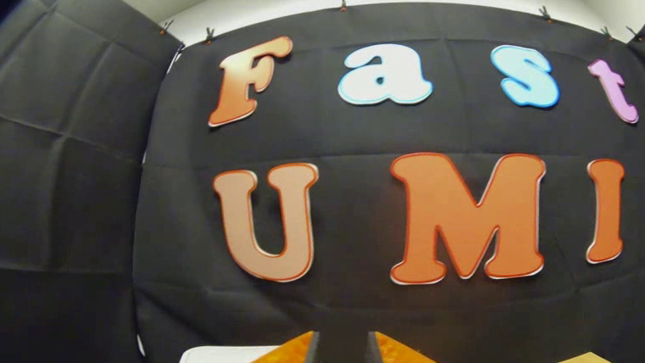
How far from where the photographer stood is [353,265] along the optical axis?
1.981 feet

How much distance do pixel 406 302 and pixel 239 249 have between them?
459 millimetres

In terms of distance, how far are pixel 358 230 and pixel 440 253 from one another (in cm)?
19.6

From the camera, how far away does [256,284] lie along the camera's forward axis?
26.90 inches

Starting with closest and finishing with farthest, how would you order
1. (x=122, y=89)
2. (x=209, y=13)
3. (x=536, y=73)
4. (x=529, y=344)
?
(x=529, y=344) → (x=536, y=73) → (x=122, y=89) → (x=209, y=13)

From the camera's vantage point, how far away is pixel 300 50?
0.774 metres

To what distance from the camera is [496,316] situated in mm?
456

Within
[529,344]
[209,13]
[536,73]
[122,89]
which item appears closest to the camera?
[529,344]

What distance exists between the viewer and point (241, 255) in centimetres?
68.8

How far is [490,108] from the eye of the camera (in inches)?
21.41

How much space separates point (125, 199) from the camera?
69.3 cm

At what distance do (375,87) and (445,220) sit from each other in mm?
414

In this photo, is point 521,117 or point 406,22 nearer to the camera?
point 521,117

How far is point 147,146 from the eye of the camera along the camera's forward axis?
2.616ft

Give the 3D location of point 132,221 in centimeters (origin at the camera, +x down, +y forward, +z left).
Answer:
(13.2, 71.6, 62.0)

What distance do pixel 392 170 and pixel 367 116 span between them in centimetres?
16.9

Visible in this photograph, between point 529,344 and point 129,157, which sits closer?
point 529,344

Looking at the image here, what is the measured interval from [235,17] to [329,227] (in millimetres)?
1108

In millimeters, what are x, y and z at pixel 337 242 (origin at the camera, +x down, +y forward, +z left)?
(162, 622, -35)

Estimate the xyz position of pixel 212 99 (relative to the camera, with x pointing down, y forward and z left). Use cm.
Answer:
(-32.7, 85.0, 38.3)

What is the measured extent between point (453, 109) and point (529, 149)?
211 millimetres

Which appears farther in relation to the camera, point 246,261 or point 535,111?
point 246,261

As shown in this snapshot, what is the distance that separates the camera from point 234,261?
2.303ft
